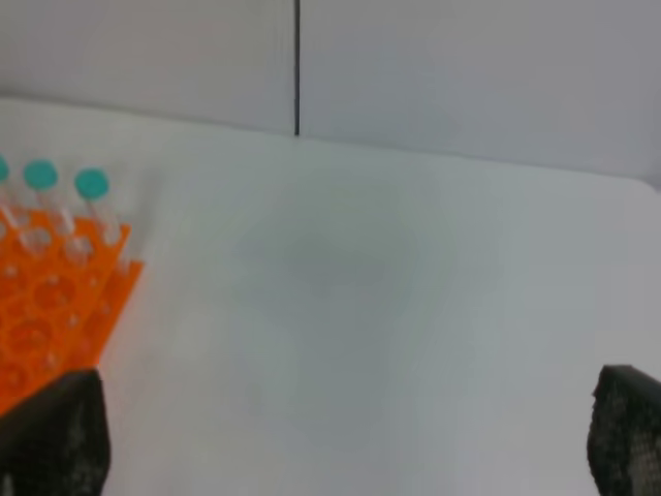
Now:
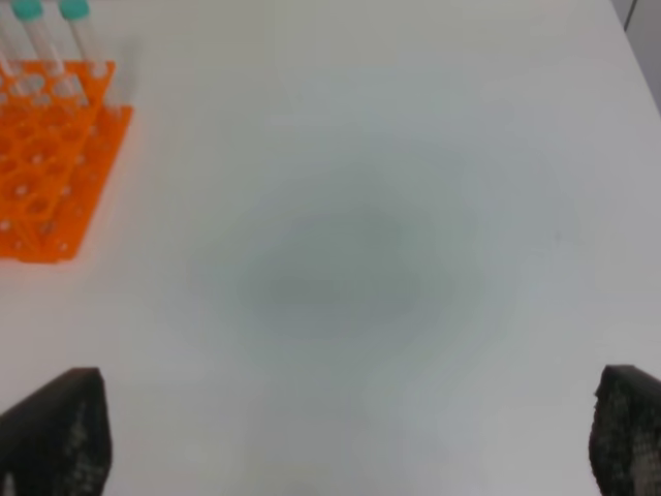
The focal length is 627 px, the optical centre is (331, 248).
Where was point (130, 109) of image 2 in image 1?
[142, 263]
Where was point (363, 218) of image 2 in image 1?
[370, 448]
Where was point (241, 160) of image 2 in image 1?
[249, 346]
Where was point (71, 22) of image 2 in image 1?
[89, 200]
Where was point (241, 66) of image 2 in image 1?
[266, 220]
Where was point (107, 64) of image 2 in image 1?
[122, 228]
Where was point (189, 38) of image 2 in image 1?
[216, 175]
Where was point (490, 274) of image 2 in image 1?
out of view
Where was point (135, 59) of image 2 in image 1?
[156, 194]
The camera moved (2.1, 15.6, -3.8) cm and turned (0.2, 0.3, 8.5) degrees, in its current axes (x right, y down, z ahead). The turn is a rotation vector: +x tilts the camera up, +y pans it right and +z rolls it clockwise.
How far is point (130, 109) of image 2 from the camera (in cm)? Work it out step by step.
Same point in image 1: (142, 263)
Lens distortion: small
With the camera's turn undone = (142, 263) rotated by (-0.2, -0.3, -8.5) degrees = (143, 293)
Disparity in y = 293 - 109 = 184 px
Pixels from centre = 293 - 248 = 45 px
Depth = (focal length × move down - pixels from centre × move ahead) / disparity = (627 × 15.6 - 45 × (-3.8)) / 184 = (9781.2 - (-171)) / 184 = 9952.2 / 184 = 54.1 cm
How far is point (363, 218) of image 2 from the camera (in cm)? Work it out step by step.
Same point in image 1: (370, 448)
Lens distortion: small
With the camera's turn undone = (370, 448) rotated by (-0.2, -0.3, -8.5) degrees = (396, 443)
Disparity in y = 443 - 218 = 225 px
Pixels from centre = 443 - 248 = 195 px
Depth = (focal length × move down - pixels from centre × move ahead) / disparity = (627 × 15.6 - 195 × (-3.8)) / 225 = (9781.2 - (-741)) / 225 = 10522.2 / 225 = 46.8 cm
